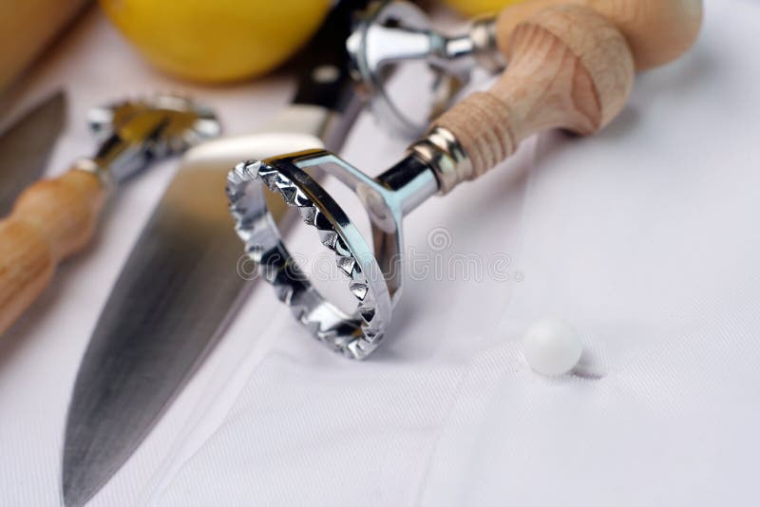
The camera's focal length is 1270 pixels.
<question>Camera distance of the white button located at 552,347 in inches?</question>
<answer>9.8 inches</answer>
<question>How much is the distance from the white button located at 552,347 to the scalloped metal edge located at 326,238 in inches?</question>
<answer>2.0 inches</answer>
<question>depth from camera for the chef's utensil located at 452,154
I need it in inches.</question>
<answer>10.7 inches</answer>
